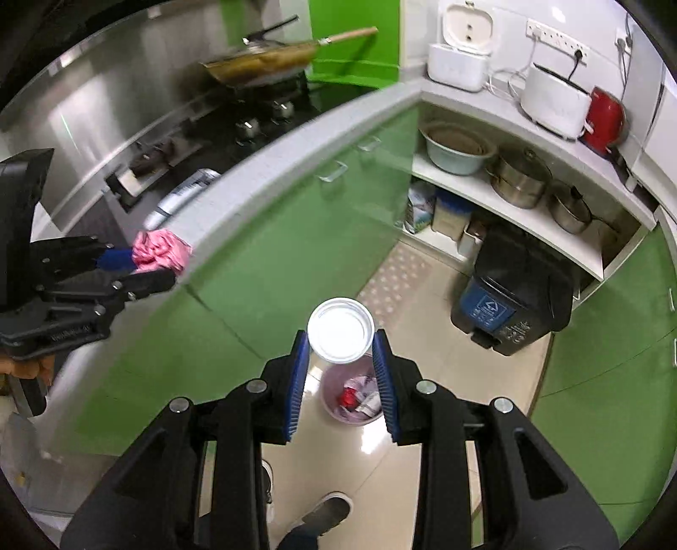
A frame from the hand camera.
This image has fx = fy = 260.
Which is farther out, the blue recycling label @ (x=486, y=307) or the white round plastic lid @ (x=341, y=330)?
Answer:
the blue recycling label
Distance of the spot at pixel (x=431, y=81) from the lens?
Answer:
0.695 m
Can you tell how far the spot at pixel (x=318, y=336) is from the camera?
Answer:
0.122 m
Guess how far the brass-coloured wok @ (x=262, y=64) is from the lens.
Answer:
0.439 m
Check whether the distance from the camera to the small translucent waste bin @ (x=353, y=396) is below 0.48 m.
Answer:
no
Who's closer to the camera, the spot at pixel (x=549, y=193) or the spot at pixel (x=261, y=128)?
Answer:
the spot at pixel (x=261, y=128)
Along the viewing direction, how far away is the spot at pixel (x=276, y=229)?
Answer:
0.442 m
